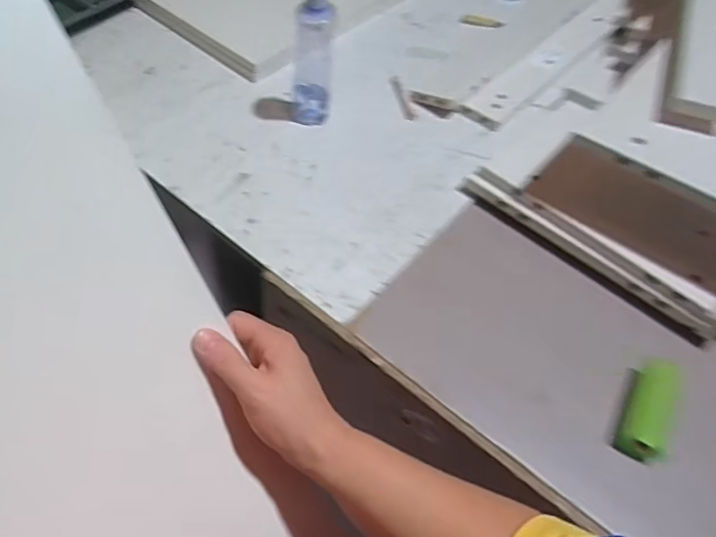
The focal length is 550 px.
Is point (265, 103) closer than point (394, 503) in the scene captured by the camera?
No

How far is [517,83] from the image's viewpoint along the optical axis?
0.964m

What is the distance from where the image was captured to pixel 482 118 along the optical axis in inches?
36.29

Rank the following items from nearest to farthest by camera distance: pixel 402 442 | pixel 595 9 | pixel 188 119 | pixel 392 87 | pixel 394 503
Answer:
1. pixel 394 503
2. pixel 402 442
3. pixel 188 119
4. pixel 392 87
5. pixel 595 9

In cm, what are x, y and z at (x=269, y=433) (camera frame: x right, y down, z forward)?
(-6.1, 11.0, 36.8)

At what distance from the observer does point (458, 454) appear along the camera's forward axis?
663 millimetres

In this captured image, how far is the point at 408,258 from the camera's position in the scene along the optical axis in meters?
0.754

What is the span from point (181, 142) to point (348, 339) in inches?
16.64

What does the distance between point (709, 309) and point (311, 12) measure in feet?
1.963

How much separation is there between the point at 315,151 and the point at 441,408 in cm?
43.2

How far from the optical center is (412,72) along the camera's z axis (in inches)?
38.91

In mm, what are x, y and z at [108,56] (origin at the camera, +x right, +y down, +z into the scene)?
(-456, -392, 930)

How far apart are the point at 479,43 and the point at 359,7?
0.264 meters

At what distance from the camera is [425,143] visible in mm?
886

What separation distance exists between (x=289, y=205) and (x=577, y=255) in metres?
0.381

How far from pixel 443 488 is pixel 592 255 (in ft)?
1.612

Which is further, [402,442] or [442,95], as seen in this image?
[442,95]

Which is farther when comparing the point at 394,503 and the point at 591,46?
the point at 591,46

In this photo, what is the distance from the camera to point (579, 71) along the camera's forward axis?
1.002m

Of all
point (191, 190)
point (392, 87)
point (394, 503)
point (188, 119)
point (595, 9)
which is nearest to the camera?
point (394, 503)

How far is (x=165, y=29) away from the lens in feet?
3.371

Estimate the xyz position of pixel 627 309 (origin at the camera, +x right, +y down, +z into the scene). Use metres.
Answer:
(0.319, 0.047, 0.759)

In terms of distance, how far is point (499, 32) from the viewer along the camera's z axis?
107.5 centimetres
